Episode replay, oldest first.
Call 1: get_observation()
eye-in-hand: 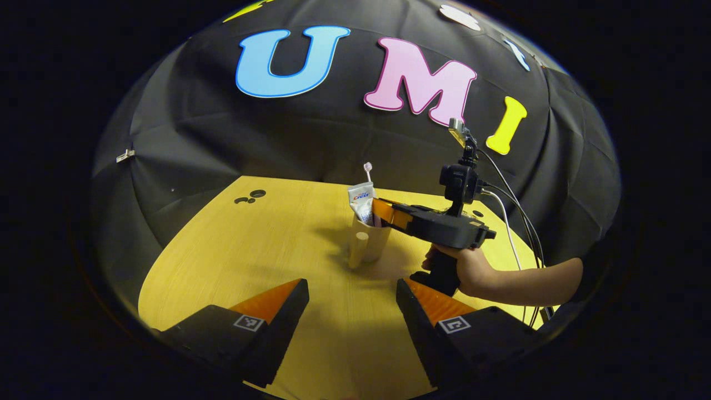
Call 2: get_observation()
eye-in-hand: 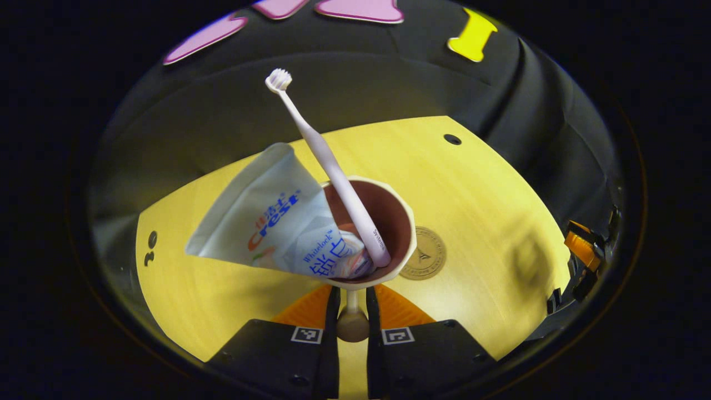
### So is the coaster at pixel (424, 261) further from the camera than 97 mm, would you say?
yep

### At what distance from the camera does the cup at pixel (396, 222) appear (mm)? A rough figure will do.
119 mm

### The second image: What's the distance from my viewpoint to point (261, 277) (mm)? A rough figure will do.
211 mm

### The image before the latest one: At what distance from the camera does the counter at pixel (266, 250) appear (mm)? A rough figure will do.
318 mm

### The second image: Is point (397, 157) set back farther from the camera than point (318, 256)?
yep

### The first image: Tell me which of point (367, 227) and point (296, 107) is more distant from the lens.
point (296, 107)

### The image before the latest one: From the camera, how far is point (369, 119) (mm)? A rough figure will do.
467 mm

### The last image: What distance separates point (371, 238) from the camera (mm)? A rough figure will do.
108 mm

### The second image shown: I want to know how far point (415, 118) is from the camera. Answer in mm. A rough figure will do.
447 mm

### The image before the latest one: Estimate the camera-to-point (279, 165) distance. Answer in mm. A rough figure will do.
565 mm

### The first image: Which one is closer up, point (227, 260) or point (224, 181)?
point (227, 260)

